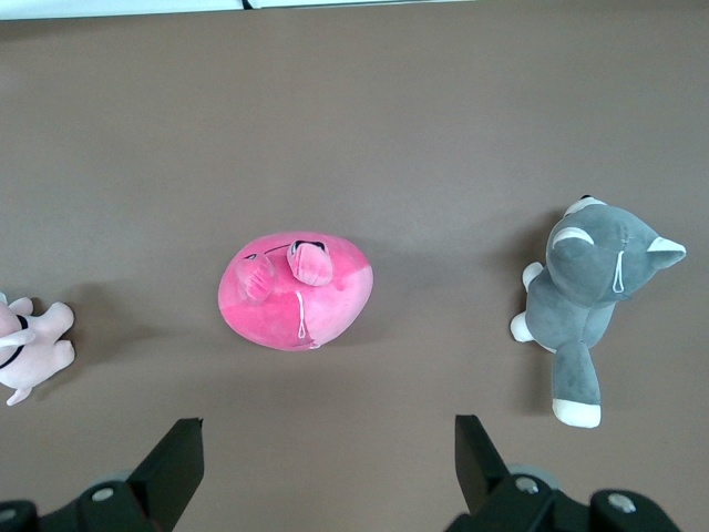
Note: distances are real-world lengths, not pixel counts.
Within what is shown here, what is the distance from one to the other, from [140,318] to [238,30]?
439 mm

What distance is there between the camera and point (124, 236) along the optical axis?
61.6 centimetres

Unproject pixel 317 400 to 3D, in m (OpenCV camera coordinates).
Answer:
(-0.057, 0.191, 0.615)

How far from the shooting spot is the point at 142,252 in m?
0.616

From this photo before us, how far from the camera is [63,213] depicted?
61.7 centimetres

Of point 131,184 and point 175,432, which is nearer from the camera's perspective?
point 175,432

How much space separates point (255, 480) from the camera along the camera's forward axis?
61.7 centimetres

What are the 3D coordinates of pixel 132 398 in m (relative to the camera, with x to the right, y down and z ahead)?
(-0.327, 0.190, 0.619)

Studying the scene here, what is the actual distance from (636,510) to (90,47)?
783 millimetres

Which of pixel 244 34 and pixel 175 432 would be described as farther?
pixel 244 34

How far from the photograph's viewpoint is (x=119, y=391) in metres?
0.619

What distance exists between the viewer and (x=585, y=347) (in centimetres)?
52.0

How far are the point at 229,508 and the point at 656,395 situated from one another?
635mm

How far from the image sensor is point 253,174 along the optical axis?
61.2cm

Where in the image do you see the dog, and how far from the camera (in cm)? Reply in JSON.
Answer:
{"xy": [587, 289], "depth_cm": 47.9}

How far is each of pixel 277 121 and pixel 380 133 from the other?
148 mm

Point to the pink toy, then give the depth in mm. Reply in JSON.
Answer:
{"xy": [297, 292], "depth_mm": 460}

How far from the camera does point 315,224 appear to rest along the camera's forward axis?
61.1 centimetres
